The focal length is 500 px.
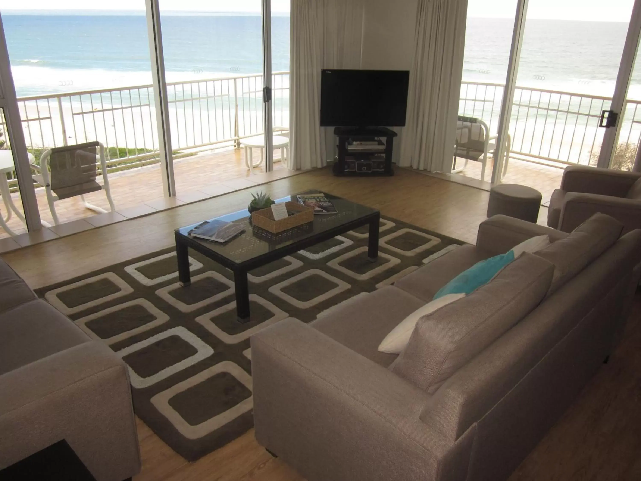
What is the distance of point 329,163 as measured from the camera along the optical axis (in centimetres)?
661

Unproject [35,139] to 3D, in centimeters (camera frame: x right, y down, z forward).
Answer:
(-292, -103, 514)

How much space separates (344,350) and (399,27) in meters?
5.14

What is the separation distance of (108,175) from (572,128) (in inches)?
216

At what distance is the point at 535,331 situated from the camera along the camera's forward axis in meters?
1.76

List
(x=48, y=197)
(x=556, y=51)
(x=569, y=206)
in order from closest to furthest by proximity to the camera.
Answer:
(x=569, y=206)
(x=48, y=197)
(x=556, y=51)

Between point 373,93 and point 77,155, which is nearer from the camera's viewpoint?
point 77,155

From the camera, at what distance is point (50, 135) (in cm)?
521

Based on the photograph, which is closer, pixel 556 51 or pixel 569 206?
pixel 569 206

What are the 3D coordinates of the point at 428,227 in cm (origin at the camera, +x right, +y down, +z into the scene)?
(99, -12, 462)

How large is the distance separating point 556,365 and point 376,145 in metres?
4.29

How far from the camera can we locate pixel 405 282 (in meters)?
2.78

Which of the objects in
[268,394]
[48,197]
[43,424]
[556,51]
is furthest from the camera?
[556,51]

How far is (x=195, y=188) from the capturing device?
5.77m

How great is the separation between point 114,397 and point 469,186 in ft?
15.8

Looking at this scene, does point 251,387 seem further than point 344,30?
No

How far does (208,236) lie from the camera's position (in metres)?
3.25

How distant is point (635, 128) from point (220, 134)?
504cm

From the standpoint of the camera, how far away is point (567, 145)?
19.5 ft

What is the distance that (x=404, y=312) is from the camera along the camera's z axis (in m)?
2.49

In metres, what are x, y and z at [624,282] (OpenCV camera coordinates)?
(1.50, 0.21, 2.48)

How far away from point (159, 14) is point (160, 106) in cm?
81

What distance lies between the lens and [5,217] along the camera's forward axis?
438 centimetres
